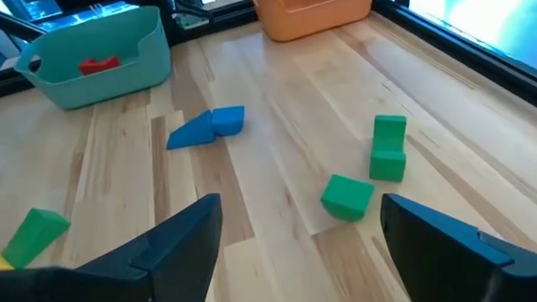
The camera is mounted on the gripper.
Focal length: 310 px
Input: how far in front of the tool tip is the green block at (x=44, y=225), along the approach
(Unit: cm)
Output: 14.9
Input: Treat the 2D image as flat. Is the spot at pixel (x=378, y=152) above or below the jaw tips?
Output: Above
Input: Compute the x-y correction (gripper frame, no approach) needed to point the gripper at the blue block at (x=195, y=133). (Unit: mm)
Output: 106 left; 50 down
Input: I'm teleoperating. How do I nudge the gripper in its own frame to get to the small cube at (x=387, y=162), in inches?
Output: 3.4 right; 1.9 down; 6.1 forward
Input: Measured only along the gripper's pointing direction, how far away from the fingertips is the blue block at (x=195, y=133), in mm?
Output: 252
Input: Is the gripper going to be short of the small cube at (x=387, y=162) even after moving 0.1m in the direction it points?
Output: Yes
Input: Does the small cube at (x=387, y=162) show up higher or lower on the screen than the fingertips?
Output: Higher
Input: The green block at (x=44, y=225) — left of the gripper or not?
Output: Yes
